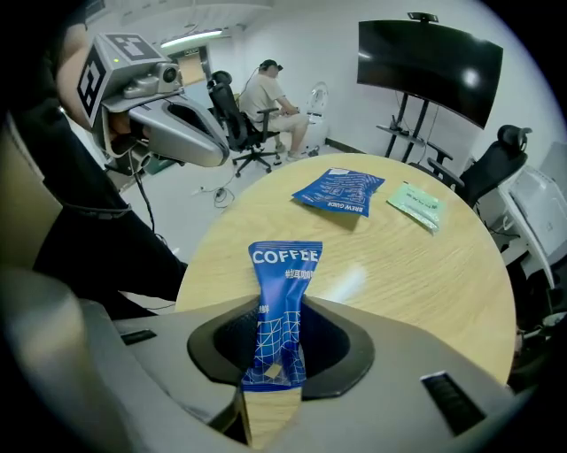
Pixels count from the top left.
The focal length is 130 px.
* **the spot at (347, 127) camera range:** 1.79m
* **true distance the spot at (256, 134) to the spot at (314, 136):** 1.12m
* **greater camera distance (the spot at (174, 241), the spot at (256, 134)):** The spot at (256, 134)
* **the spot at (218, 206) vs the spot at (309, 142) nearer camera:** The spot at (218, 206)
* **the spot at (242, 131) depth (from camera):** 1.38m
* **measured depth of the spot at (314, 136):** 2.06m
